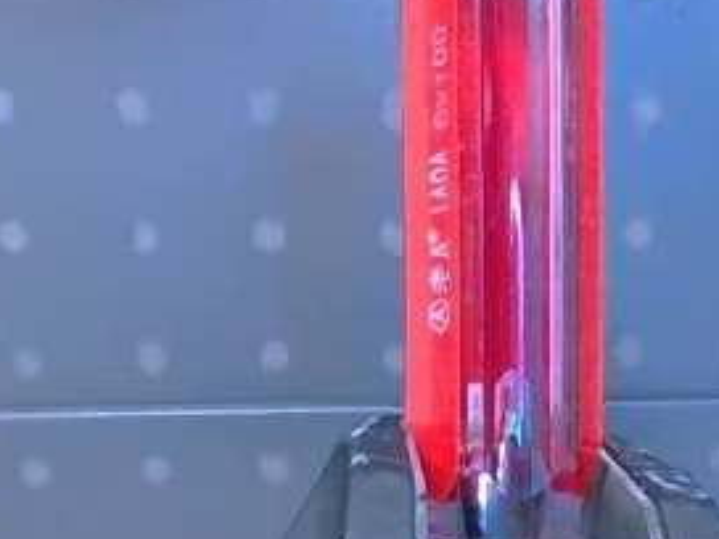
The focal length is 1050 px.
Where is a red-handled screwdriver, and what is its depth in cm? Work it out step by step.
Pixel: (500, 302)
Opposite edges: (404, 306), (603, 304)
Size in pixels = √((603 − 404)² + (306 − 304)²) = 199 px
Physical size ≈ 2.4 cm
Depth = focal length × physical size ÷ size in pixels = 1050 × 2.4 ÷ 199 = 12.7 cm
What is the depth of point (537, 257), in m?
0.13
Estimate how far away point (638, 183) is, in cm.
20.7
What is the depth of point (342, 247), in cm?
20.9
